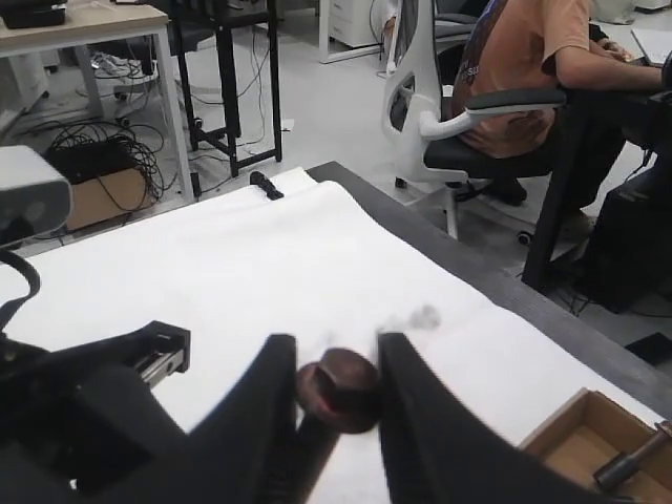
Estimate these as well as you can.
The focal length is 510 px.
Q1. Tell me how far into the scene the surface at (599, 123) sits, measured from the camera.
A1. Somewhere near 127 cm.

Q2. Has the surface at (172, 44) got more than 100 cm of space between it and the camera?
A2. yep

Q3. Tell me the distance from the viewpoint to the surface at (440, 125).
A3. Roughly 151 cm.

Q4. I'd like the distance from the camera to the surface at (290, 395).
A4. Somewhere near 10 cm.

